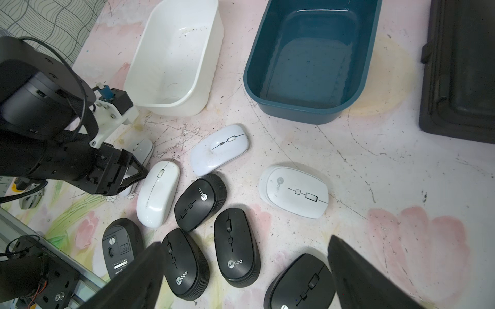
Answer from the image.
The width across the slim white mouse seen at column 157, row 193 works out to 58mm.
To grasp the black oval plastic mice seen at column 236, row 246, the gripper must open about 60mm.
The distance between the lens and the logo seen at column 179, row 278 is 249mm.
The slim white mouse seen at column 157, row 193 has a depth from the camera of 296mm.
